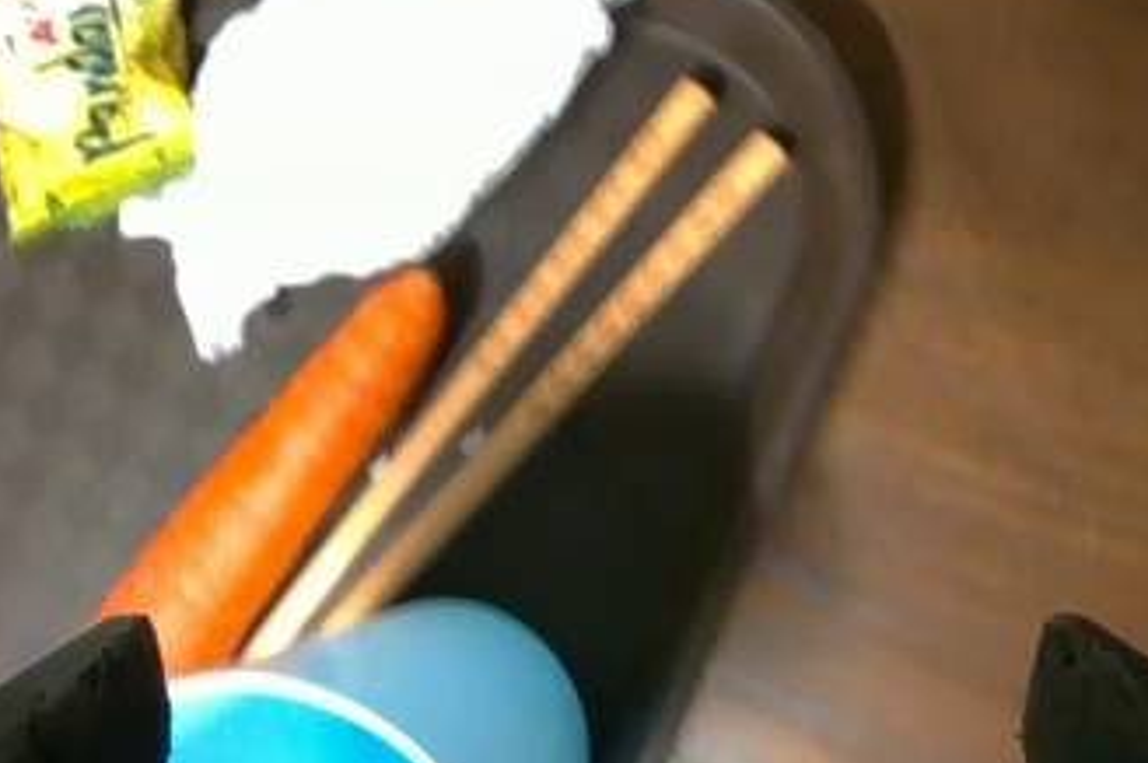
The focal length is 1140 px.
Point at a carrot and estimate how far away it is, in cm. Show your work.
Pixel: (211, 565)
Edges: (247, 433), (334, 498)
Span in pixels = √((334 - 247)² + (498 - 433)²) = 109 px
Actual span ≈ 2.2 cm
Depth = focal length × actual span / span in pixels = 1140 × 2.2 / 109 = 23.0 cm
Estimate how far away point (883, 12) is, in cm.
22.3
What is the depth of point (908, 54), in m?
0.22
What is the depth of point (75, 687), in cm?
8.2
